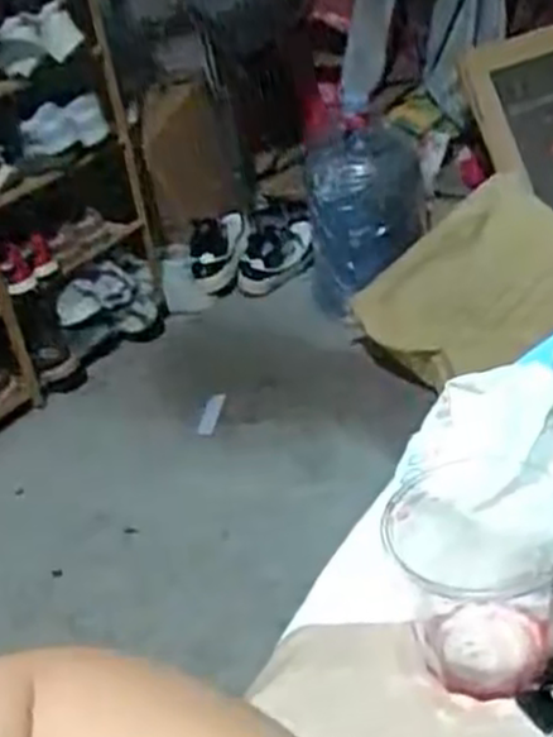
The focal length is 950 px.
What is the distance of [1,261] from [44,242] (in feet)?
0.389

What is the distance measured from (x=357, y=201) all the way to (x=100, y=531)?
959mm

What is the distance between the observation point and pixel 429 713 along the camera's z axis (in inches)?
13.85

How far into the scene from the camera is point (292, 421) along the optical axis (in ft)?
6.831

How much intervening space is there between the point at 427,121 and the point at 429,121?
0.035 ft

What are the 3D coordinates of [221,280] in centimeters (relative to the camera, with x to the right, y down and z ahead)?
(-14.2, -23.4, 265.6)

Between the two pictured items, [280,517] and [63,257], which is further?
[63,257]

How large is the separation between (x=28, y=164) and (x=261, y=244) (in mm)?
704

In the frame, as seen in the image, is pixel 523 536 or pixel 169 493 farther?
pixel 169 493

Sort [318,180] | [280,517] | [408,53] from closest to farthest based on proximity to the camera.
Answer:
[280,517], [318,180], [408,53]

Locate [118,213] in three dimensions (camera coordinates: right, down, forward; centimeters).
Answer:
(-37.6, -37.1, 242.5)

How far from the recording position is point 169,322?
2.574 m

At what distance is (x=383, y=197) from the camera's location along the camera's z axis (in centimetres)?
227.1

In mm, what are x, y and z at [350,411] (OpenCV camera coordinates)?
(164, 96, 2071)

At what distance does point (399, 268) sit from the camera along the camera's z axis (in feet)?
6.975

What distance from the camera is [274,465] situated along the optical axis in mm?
2014

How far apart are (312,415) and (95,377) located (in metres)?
0.530

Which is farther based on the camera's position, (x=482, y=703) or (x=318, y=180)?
(x=318, y=180)

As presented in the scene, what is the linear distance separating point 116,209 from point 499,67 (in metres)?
0.966

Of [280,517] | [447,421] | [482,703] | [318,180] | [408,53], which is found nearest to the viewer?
[482,703]

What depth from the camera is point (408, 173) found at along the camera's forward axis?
228.8 cm

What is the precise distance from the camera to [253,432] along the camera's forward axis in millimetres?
2060

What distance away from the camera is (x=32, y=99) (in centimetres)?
218.7
